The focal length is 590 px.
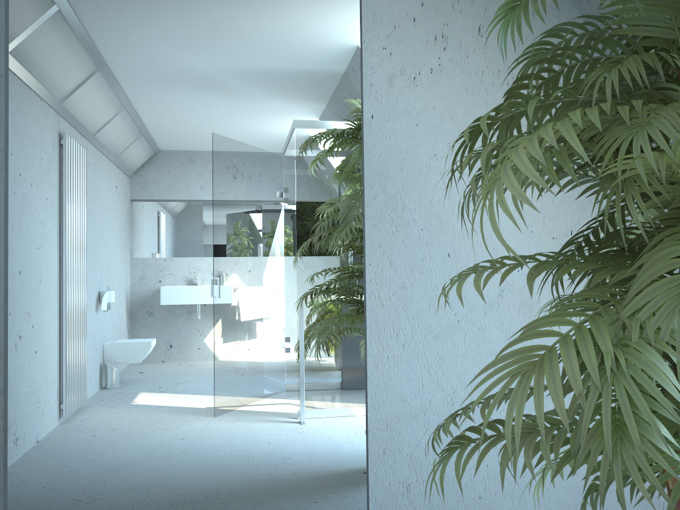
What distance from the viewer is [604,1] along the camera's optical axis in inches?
48.0

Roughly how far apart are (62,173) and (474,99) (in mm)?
1361

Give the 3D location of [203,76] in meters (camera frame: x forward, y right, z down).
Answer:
(1.88, -0.44, -0.57)

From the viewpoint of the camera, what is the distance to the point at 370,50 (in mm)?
1965

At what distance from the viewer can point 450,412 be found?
1.97 m

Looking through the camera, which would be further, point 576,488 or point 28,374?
point 576,488

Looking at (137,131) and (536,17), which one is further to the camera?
(536,17)

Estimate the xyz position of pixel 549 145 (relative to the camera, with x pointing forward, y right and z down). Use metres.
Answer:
(0.88, 0.31, -0.16)

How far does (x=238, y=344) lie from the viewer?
73.8 inches

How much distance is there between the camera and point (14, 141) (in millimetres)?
1779

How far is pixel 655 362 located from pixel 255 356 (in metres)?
1.36

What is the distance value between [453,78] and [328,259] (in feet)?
2.48

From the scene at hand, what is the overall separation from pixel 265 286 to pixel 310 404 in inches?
16.1

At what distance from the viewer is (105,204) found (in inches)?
71.6

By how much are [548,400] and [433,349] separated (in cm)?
45

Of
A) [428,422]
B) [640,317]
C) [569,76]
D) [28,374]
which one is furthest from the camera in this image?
[428,422]

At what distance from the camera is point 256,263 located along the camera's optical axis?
189 cm

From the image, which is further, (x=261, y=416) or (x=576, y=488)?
(x=576, y=488)

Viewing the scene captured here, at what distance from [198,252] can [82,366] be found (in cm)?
49

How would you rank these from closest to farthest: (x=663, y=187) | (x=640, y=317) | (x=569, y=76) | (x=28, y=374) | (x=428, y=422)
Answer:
(x=640, y=317) → (x=663, y=187) → (x=569, y=76) → (x=28, y=374) → (x=428, y=422)

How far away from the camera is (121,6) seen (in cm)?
184

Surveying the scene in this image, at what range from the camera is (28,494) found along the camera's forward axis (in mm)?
1754

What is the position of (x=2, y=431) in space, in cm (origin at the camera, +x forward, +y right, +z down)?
(173, -99, 52)
